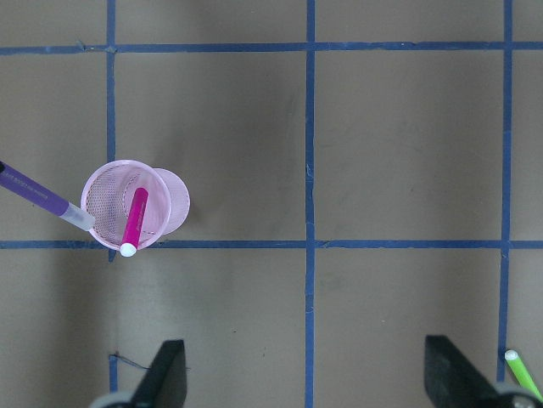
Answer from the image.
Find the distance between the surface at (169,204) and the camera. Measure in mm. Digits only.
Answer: 391
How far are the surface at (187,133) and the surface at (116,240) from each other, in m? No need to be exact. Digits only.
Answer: 0.16
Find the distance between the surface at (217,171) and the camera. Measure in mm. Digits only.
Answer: 486
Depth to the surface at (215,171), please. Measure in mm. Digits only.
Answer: 486
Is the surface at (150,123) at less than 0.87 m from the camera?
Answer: Yes
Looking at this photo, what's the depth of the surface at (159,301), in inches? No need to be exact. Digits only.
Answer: 19
